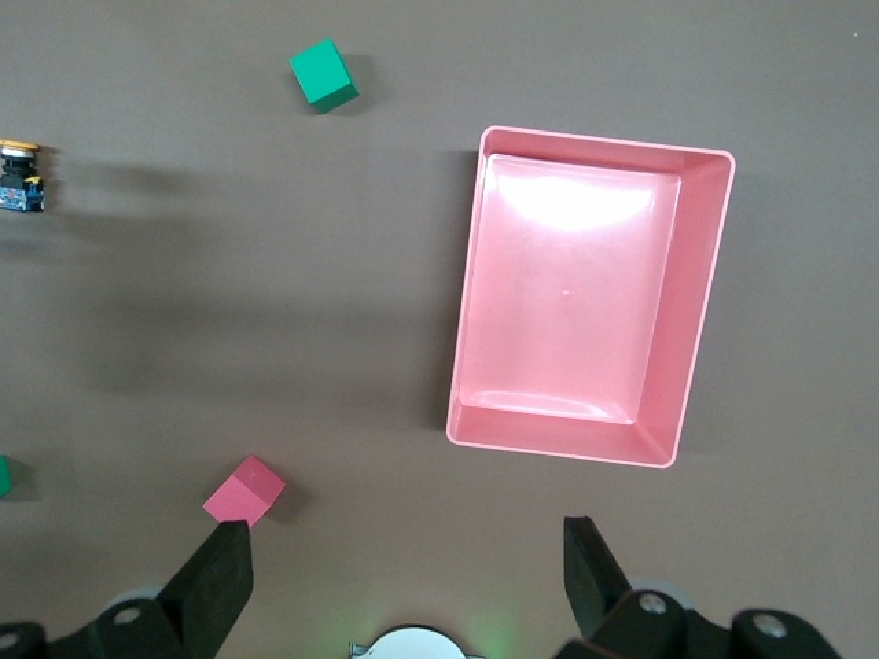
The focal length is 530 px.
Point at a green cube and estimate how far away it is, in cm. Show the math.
Pixel: (323, 74)
Opposite edges: (300, 88), (345, 66)
Size in pixels = sqrt((345 - 300)^2 + (88 - 66)^2) = 50 px
Actual size: about 5.3 cm
Distance = focal length * actual size / size in pixels = 530 * 5.3 / 50 = 56.2 cm
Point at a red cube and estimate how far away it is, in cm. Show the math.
Pixel: (245, 493)
Opposite edges: (226, 478), (264, 514)
Size in pixels = sqrt((264 - 226)^2 + (514 - 478)^2) = 52 px
Actual size: about 6.2 cm
Distance = focal length * actual size / size in pixels = 530 * 6.2 / 52 = 63.2 cm
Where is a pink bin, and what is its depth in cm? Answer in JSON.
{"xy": [583, 295], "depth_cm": 62.0}
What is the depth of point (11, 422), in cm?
68.9
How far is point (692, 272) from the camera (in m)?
0.55
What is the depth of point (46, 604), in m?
0.74
